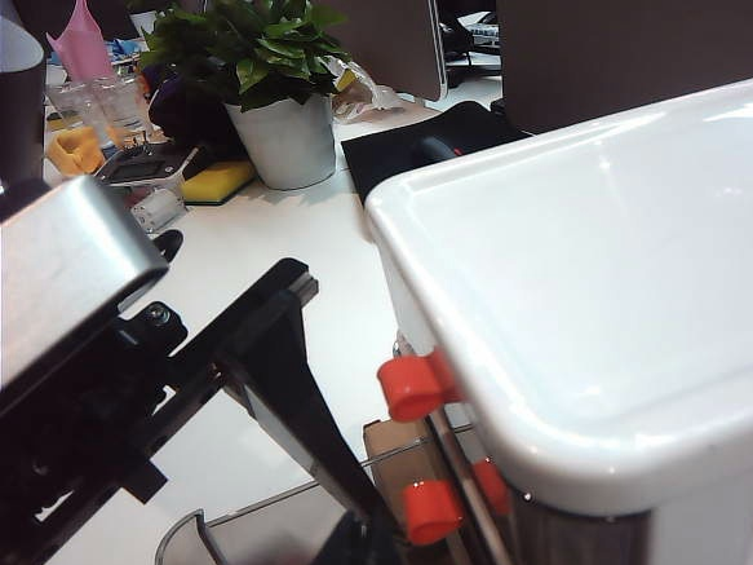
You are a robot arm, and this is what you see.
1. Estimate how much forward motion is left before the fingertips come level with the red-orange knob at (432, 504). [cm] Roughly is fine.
about 6 centimetres
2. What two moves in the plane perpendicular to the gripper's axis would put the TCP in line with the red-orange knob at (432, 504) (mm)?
11 millimetres to the right / 62 millimetres down
